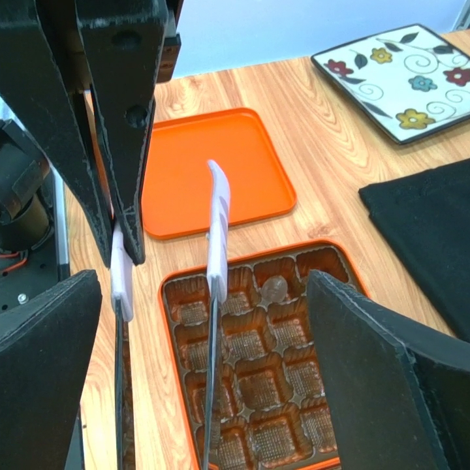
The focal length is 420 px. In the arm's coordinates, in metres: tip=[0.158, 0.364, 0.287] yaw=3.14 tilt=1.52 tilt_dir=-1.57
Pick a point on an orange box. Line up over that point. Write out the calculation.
Orange box: at (277, 433)
Where the gripper would land: (202, 281)
Offset right in the image ≈ 0.062 m
Offset up in the image ≈ 0.003 m
Image right, in the arm's axes = (cos(yaw), sin(yaw)) = (cos(3.14), sin(3.14)) = (-1.000, 0.002)
Image up, in the arm's axes = (-sin(yaw), cos(yaw)) = (-0.002, -1.000)
Move = offset right · image right + offset up · image up = 0.062 · (-1.000, 0.002) + 0.003 · (-0.002, -1.000) = (-0.062, -0.003) m
Goal = tip + move = (0.158, 0.364) + (-0.062, -0.003) = (0.096, 0.361) m
Length of the move = √((-0.062)² + (-0.003)²) = 0.062 m
Lined up already (within 0.02 m)? 0.062 ≥ 0.02, so no
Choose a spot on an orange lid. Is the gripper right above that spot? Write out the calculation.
Orange lid: at (222, 136)
Where the gripper would land: (202, 281)
Offset right in the image ≈ 0.022 m
Offset up in the image ≈ 0.371 m
Image right, in the arm's axes = (cos(yaw), sin(yaw)) = (cos(3.14), sin(3.14)) = (-1.000, 0.002)
Image up, in the arm's axes = (-sin(yaw), cos(yaw)) = (-0.002, -1.000)
Move = offset right · image right + offset up · image up = 0.022 · (-1.000, 0.002) + 0.371 · (-0.002, -1.000) = (-0.023, -0.371) m
Goal = tip + move = (0.158, 0.364) + (-0.023, -0.371) = (0.135, -0.007) m
Length of the move = √((-0.023)² + (-0.371)²) = 0.372 m
Lined up (within 0.02 m)? 0.372 ≥ 0.02, so no
